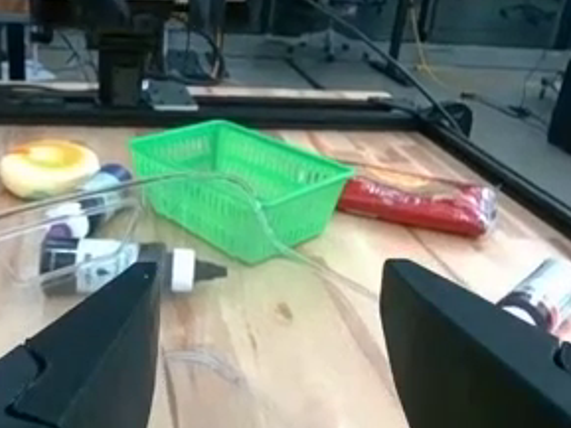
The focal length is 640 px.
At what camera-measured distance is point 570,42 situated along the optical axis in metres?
5.156

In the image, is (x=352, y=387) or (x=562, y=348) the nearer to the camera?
(x=562, y=348)

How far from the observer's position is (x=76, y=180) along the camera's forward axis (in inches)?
20.48

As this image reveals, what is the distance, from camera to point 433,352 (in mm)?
89

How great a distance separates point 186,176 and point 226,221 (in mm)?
43

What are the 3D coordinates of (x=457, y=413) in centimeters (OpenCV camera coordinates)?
(2.1, 2.5, 8.3)

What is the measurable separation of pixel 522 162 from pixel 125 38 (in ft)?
9.877

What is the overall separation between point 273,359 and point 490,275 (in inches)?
8.15

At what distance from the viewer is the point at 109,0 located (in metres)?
0.456

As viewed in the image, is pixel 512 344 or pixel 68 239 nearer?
pixel 512 344

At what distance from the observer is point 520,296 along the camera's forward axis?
1.350 feet

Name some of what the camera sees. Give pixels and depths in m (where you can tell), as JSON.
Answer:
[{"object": "basket", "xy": [238, 174]}, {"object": "container", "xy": [50, 263], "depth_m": 0.393}]

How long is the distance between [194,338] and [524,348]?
0.323 meters

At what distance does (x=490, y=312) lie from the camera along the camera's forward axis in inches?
3.39

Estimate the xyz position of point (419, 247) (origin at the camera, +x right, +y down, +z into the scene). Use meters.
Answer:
(0.105, 0.026, 0.528)

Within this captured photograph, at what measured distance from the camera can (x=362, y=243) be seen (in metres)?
0.523

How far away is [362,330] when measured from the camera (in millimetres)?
415

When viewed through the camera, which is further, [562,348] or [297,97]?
[297,97]
